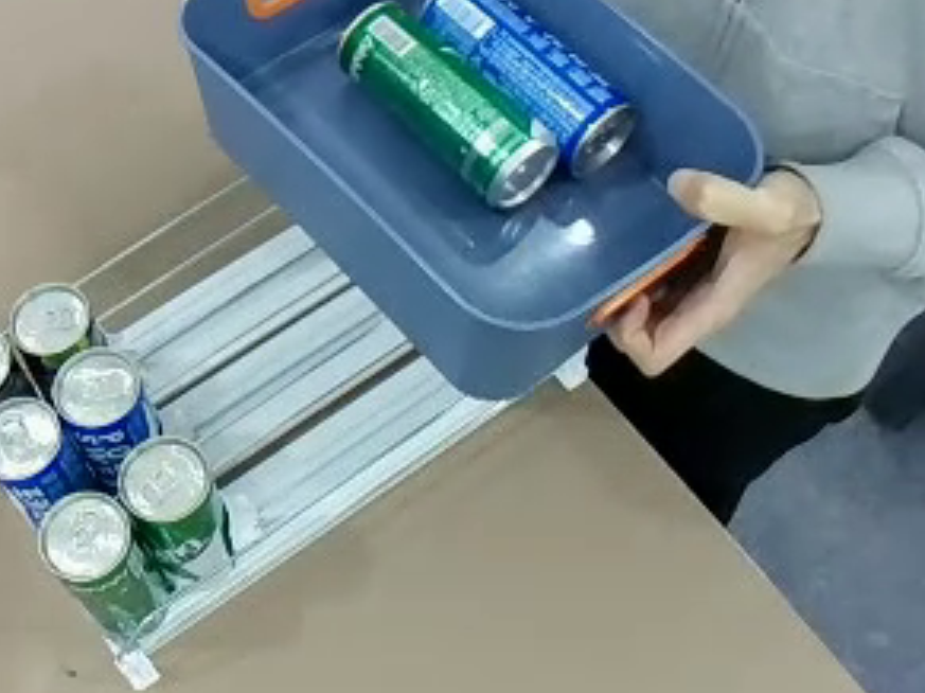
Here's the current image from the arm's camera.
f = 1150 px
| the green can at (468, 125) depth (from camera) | 585 millimeters. |
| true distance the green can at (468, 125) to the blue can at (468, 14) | 79 millimeters. |
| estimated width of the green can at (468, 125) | 46 millimeters. |
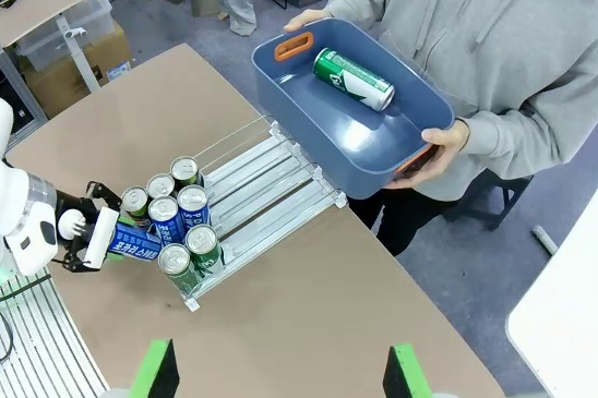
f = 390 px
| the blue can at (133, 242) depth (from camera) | 616 millimeters. |
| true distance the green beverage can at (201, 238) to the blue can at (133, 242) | 113 millimeters. |
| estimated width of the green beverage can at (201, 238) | 49 millimeters. |
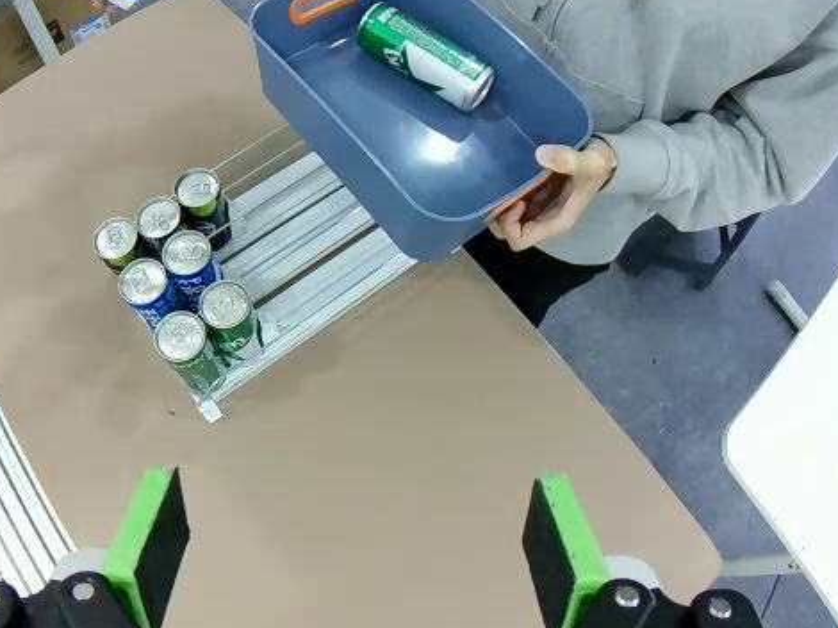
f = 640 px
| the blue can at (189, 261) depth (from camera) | 641 millimeters. |
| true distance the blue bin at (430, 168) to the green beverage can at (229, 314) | 239 millimeters. |
